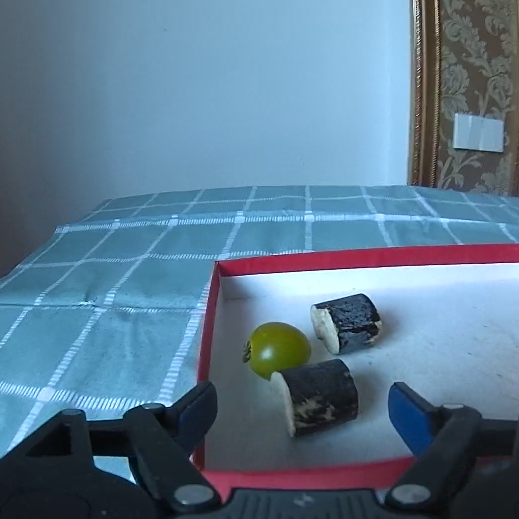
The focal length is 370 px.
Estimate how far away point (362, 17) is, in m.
0.645
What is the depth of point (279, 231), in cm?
42.2
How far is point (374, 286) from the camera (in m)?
0.297
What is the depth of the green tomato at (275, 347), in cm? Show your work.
Actual size ≈ 3.7 cm
Edges: (243, 361), (304, 335)
Apparent size = √((304 - 243)² + (361 - 335)²) = 66 px
Depth = focal length × actual size / apparent size = 370 × 3.7 / 66 = 20.7 cm
